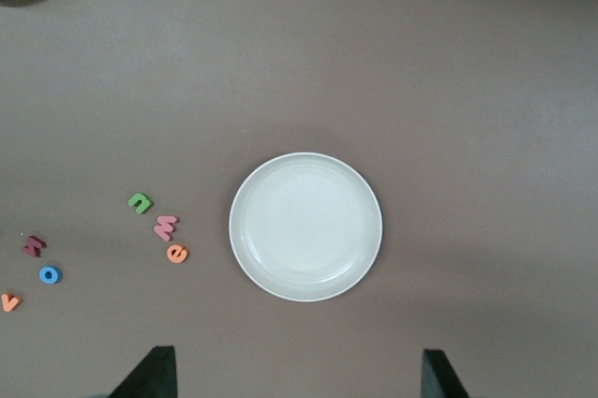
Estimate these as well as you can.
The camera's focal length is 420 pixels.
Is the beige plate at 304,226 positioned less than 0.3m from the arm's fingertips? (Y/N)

N

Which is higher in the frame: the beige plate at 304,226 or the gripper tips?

the beige plate at 304,226

